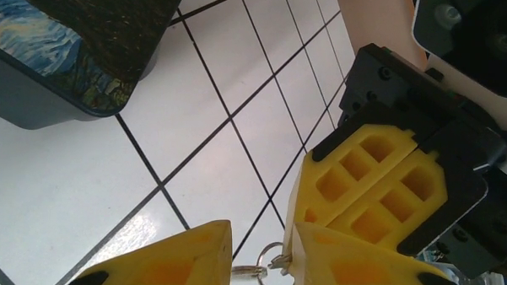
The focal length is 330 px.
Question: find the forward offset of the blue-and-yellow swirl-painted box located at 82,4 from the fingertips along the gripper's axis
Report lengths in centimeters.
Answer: roughly 7.4 centimeters

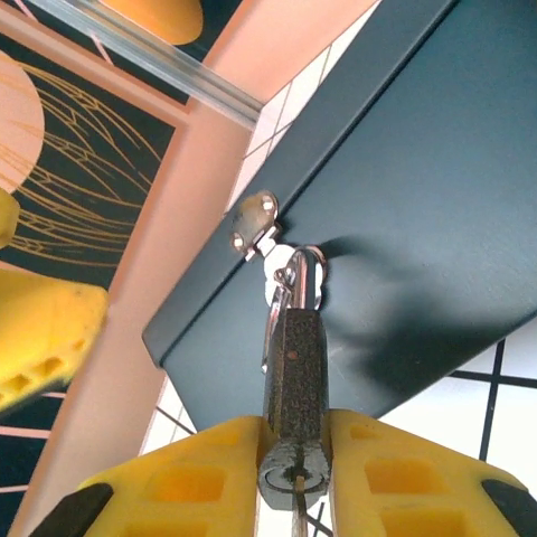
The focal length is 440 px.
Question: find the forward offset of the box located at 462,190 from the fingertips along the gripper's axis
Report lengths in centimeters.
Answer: roughly 2.3 centimeters

